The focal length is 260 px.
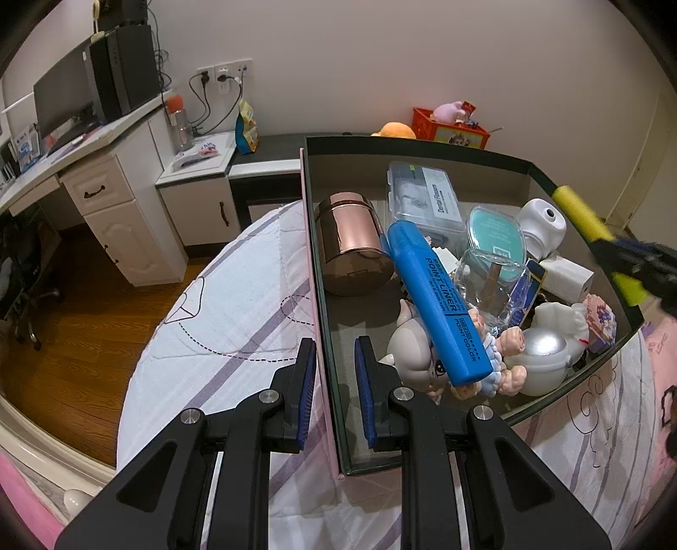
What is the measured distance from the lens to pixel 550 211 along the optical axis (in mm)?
162

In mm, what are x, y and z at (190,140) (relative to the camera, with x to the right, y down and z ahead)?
(-613, -596, 893)

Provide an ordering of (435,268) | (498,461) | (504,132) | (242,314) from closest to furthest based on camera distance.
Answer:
(498,461)
(435,268)
(242,314)
(504,132)

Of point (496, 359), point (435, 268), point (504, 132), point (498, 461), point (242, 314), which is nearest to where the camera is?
point (498, 461)

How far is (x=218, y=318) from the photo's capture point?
0.16 meters

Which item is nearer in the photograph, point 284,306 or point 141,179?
point 284,306

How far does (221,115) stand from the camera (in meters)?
0.91

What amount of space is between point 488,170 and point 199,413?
31.3cm

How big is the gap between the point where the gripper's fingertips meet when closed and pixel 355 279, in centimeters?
4.3

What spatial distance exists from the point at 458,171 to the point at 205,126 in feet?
3.77

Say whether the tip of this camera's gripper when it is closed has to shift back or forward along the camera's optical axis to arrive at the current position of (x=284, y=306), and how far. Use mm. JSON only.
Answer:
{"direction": "forward", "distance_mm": 35}

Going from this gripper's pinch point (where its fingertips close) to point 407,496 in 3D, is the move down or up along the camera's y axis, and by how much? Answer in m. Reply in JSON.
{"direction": "down", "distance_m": 0.019}

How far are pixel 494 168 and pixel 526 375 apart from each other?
229 millimetres

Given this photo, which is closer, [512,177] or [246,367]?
[246,367]

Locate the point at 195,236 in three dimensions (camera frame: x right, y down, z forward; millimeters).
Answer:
(-588, -180, 1007)

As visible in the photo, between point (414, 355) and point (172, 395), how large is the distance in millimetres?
136

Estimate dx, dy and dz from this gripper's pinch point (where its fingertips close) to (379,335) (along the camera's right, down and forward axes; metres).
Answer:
(0.029, 0.000, 0.023)

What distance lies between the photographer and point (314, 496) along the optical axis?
0.317 ft

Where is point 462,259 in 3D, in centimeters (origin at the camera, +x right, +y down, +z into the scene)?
(8.3, -1.2, 15.1)

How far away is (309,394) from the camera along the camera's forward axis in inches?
3.40

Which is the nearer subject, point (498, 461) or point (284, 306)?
point (498, 461)

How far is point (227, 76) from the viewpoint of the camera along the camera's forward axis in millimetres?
774

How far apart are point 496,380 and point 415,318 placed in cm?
5.3

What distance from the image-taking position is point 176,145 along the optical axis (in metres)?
0.87

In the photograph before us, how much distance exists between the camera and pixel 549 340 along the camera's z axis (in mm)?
107

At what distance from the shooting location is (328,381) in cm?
9.2

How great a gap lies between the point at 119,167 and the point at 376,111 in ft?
3.48
